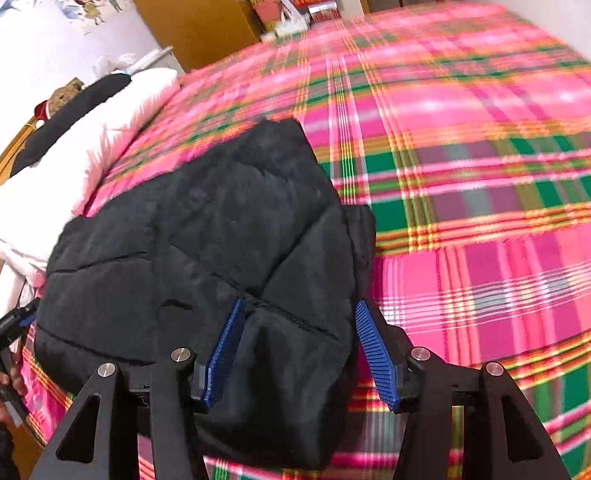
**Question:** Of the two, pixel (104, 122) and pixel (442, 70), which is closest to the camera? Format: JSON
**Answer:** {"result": "pixel (442, 70)"}

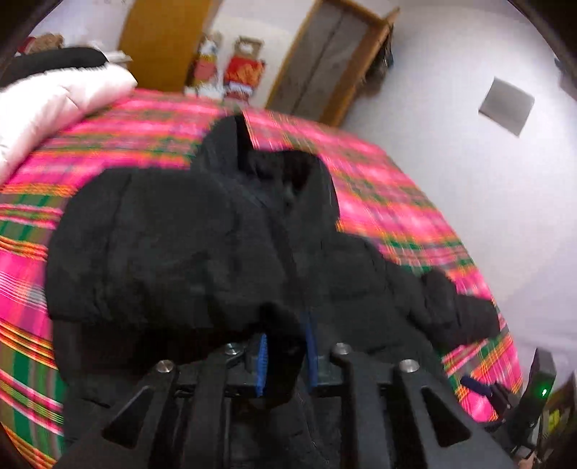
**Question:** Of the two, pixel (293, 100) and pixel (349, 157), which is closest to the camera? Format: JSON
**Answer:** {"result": "pixel (349, 157)"}

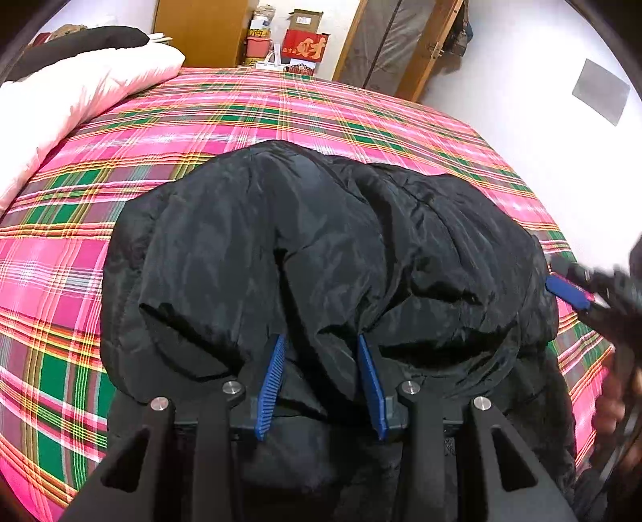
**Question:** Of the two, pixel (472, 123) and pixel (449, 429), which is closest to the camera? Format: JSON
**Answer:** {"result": "pixel (449, 429)"}

